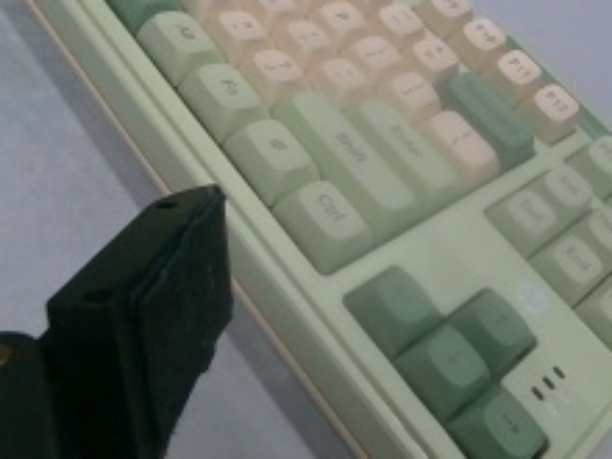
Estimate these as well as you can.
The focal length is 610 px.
Give the 3D distance separating the spot at (474, 435) and the arrow keys at pixel (454, 360). Give it in inches.
0.7 inches

Quick one: depth of the spot at (173, 324), in inches?
3.1 inches

camera to the arrow keys at pixel (454, 360) distance pls
Give it in inches.
5.5 inches

